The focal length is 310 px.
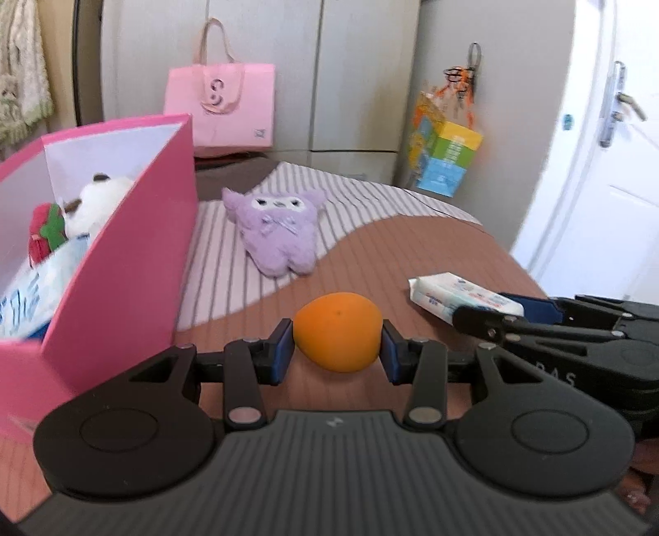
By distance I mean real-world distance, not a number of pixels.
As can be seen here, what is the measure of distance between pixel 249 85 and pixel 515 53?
694 mm

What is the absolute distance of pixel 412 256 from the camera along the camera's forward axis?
0.984ft

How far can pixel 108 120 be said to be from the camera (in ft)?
2.350

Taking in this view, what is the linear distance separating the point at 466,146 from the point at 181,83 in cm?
78.0

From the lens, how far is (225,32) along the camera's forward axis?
696 millimetres

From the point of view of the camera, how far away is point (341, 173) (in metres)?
1.110

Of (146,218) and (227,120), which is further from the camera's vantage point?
(227,120)

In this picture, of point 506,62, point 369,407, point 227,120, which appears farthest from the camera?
point 227,120

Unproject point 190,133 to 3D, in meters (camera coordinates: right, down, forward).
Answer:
(-0.139, -0.119, 0.263)

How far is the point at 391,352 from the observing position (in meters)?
0.114

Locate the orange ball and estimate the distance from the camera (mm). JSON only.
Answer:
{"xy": [338, 331], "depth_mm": 126}

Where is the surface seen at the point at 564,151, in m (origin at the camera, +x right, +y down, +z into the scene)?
(0.482, -0.215, 0.476)

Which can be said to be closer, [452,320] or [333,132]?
[452,320]

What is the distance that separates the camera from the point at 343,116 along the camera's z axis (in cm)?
97.9

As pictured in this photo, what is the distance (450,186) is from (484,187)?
9.2 centimetres

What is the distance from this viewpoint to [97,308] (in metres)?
0.084

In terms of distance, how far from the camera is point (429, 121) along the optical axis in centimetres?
72.7

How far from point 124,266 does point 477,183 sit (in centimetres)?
78.4
